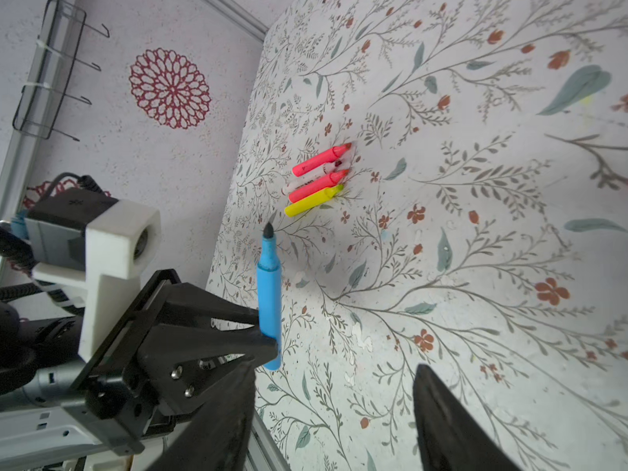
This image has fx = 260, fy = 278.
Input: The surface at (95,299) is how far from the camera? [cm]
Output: Depth: 15.2 cm.
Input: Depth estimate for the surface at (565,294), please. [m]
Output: 0.135 m or so.
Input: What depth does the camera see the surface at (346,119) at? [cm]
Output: 33.0 cm, roughly.
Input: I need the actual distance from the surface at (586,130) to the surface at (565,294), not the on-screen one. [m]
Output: That's roughly 0.089 m.
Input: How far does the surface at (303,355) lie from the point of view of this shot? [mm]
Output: About 314 mm.
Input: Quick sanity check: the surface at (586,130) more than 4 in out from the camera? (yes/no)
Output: Yes
